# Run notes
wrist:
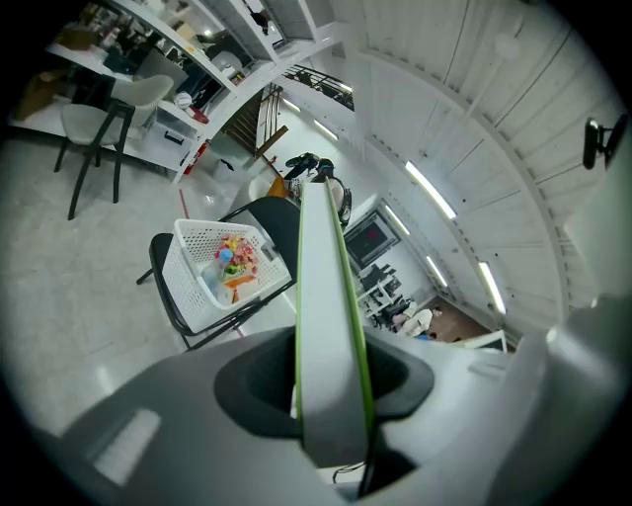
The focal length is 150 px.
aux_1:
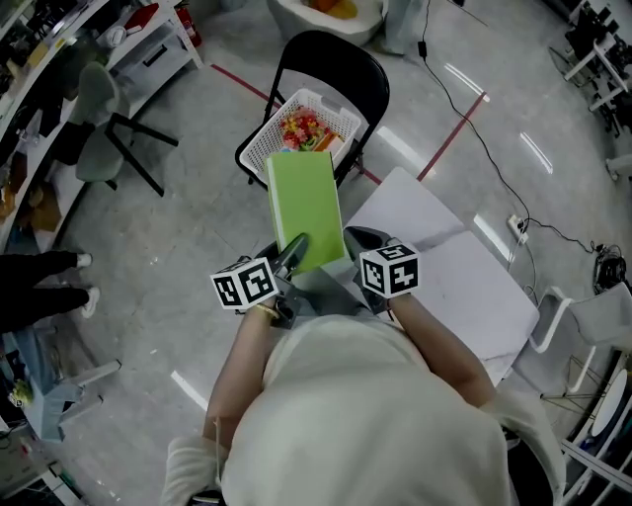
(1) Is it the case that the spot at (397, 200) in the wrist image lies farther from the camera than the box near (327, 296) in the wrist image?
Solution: yes
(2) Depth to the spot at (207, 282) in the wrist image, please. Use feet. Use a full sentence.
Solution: The camera is separated from the spot at (207, 282) in the wrist image by 1.2 ft.
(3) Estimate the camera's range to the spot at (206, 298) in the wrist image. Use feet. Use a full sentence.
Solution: The distance between the camera and the spot at (206, 298) in the wrist image comes out to 0.9 ft.
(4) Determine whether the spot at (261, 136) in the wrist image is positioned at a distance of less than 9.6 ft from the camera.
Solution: no
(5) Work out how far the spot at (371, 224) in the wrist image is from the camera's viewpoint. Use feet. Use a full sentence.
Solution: The scene depth at the spot at (371, 224) in the wrist image is 21.4 ft.
